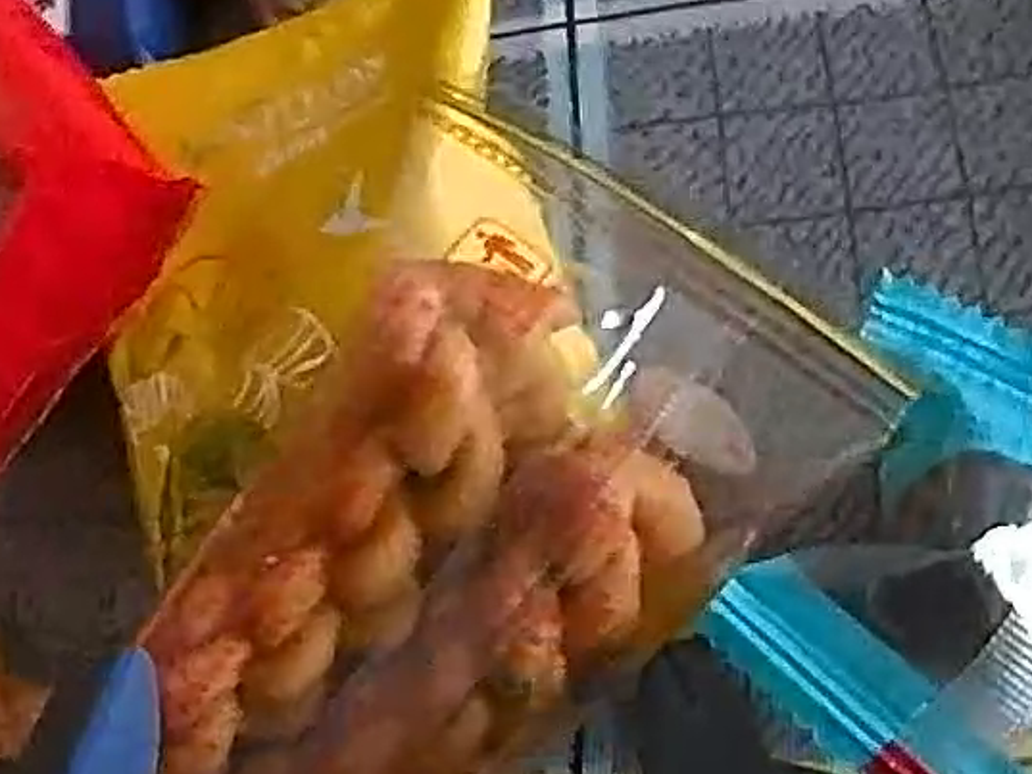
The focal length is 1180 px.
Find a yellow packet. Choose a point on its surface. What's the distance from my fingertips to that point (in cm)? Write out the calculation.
Where the fingertips would meet: at (400, 672), depth ≈ 12.9 cm
Yellow packet: at (312, 150), depth ≈ 14.7 cm
Forward = object depth - fingertip depth = 14.7 - 12.9 = 1.8 cm
Right of the fingertips ≈ -1.1 cm
Down from the fingertips ≈ -6.1 cm
Total distance = sqrt(forward^2 + right^2 + down^2) = sqrt(1.8^2 + (-1.1)^2 + (-6.1)^2) = 6.5 cm
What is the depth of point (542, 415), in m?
0.118
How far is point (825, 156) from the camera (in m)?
0.149
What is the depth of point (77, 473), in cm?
17.1
